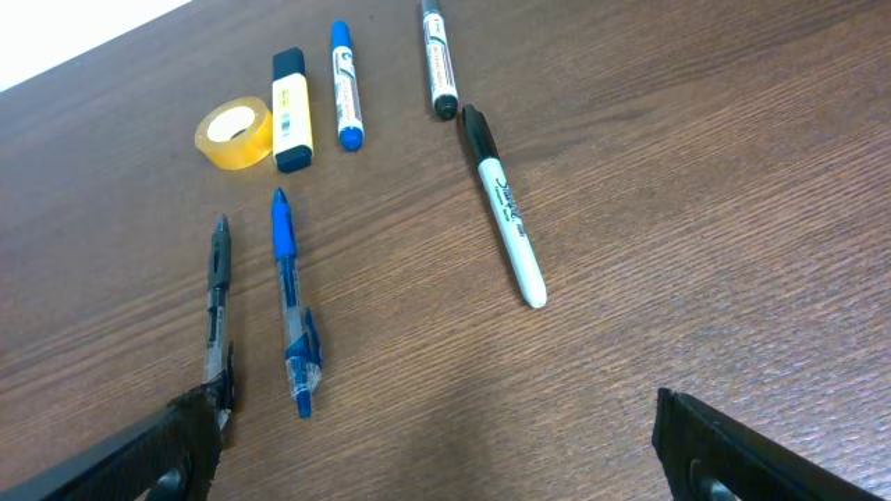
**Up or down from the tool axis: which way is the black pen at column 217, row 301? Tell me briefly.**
Move down.

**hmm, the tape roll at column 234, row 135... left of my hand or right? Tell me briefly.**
Left, judging by the image.

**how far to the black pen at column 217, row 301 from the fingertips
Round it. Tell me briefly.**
Estimated at 20 centimeters.

